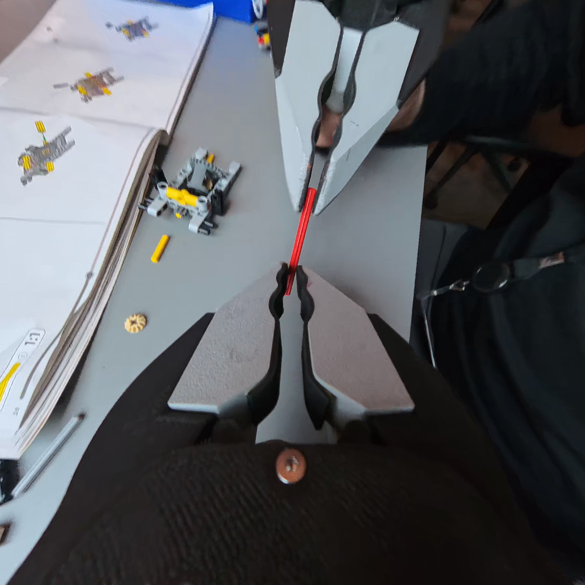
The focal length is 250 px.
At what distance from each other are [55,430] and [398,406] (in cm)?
18.6

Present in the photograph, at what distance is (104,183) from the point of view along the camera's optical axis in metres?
0.203

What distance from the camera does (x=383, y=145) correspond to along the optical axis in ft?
0.900

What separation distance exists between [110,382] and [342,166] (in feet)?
0.599

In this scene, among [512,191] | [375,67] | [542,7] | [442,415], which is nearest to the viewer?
[442,415]

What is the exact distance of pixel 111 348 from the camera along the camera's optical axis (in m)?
0.165

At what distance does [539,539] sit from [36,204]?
0.517m

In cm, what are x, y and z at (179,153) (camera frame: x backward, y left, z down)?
(-24.1, 10.9, -13.4)

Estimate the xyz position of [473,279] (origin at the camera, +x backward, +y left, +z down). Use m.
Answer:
(-0.243, -0.175, -0.013)

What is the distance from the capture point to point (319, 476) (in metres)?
0.049

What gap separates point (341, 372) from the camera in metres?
0.074

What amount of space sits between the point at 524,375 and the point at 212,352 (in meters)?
0.248

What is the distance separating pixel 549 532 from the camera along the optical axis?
222 millimetres

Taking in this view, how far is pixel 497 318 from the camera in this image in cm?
22.4

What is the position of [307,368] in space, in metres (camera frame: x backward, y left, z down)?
(-0.075, -0.004, 0.023)

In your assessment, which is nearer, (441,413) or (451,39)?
(441,413)

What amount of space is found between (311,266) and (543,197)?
9.49 inches

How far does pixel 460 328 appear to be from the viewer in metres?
0.262

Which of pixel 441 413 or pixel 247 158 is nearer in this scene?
pixel 441 413

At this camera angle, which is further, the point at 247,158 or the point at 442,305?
the point at 442,305

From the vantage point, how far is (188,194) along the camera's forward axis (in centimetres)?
19.3

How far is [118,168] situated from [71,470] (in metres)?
0.211

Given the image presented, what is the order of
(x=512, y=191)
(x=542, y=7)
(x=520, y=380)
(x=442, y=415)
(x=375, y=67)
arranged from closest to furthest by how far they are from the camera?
(x=442, y=415) → (x=375, y=67) → (x=520, y=380) → (x=542, y=7) → (x=512, y=191)
